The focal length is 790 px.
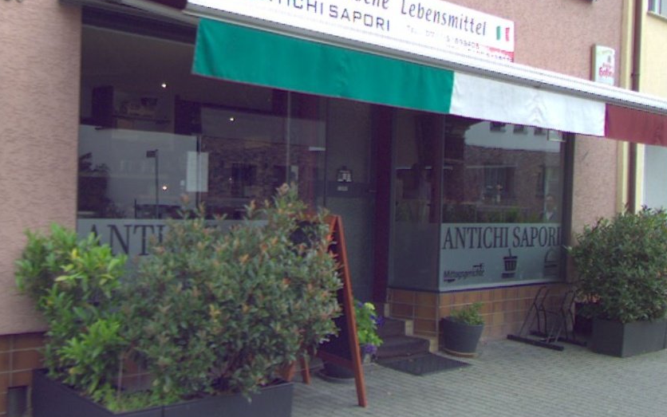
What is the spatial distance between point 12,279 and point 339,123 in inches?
166

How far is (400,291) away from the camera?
8.43 m

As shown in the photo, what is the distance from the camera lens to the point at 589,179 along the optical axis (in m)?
10.3

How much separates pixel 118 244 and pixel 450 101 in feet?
8.21

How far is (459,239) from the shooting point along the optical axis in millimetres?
8439

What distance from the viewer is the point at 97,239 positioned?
177 inches

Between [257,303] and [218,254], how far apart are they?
0.49 metres

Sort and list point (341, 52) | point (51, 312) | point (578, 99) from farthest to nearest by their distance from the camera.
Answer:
1. point (578, 99)
2. point (341, 52)
3. point (51, 312)

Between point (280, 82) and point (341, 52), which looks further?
point (341, 52)

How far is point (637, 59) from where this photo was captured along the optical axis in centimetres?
1097

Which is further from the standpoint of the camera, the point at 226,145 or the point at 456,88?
the point at 226,145

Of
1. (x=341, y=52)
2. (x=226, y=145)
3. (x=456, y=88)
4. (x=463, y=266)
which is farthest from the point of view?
(x=226, y=145)

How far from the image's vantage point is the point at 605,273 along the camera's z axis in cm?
874

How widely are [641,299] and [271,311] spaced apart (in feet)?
17.3

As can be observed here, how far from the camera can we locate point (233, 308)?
14.5ft

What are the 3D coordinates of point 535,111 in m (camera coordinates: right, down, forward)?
(1.52, -0.72, 6.61)

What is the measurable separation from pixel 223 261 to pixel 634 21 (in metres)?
8.17

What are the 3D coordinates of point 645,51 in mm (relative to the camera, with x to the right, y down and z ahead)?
(3845, -1912, 11119)

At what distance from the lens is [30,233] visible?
184 inches

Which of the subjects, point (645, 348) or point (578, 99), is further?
point (645, 348)

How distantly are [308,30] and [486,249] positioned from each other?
6.49 meters

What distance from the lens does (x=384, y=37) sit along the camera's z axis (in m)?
5.07

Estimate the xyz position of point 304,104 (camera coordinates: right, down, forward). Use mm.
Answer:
(-259, -855, 6826)
